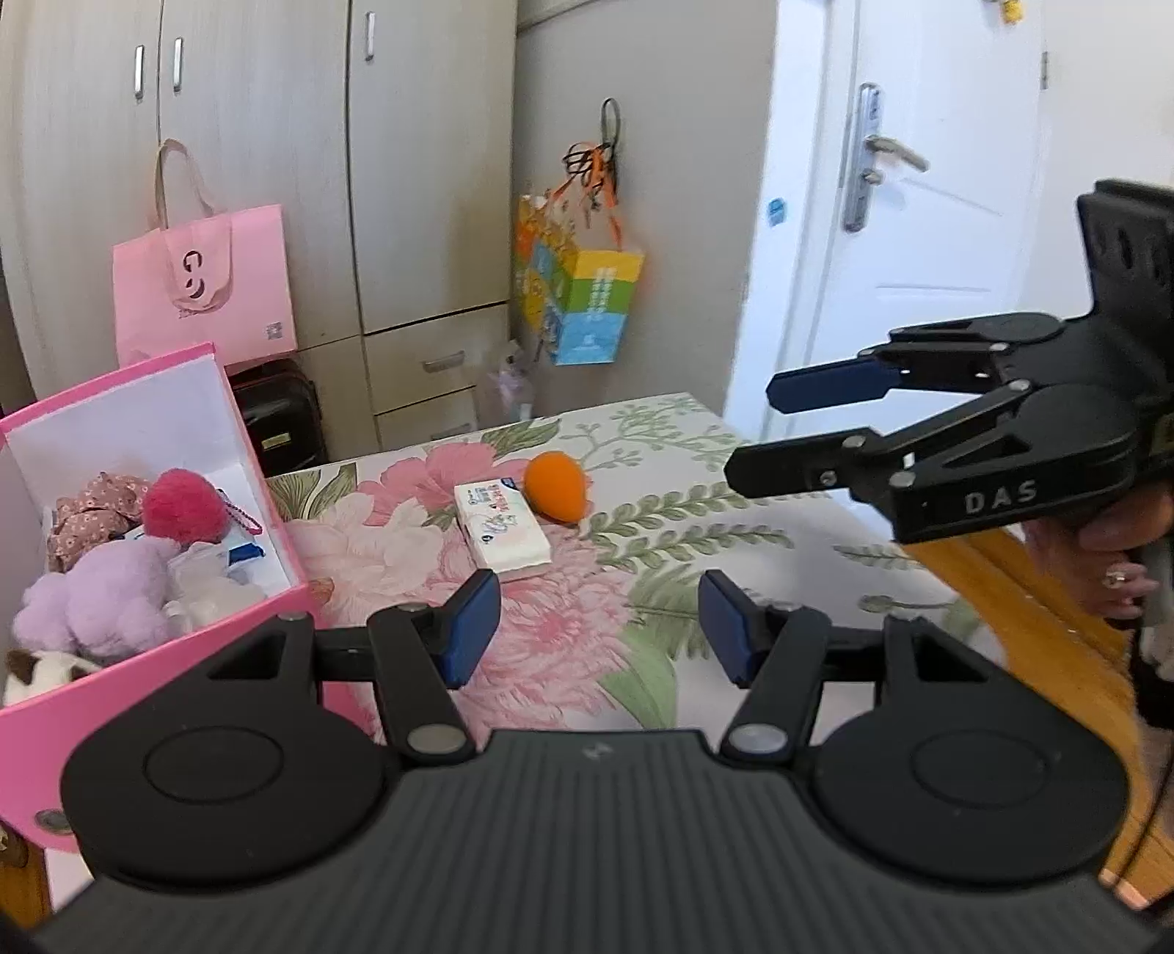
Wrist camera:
depth of the orange soft ball (inches): 14.2
depth at the white door (inches): 29.6
required jaw opening for the orange soft ball (inches): 1.8
3D dist the red pompom at (x=184, y=507) to the white door at (x=918, y=221) (inches): 40.7
spatial distance the orange soft ball at (x=558, y=478) to the colourful bag at (x=580, y=294) (inches): 19.7
range to the colourful bag (inches): 31.1
d(the floral tabletop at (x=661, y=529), the white tissue pack at (x=503, y=525)) (inches): 4.3
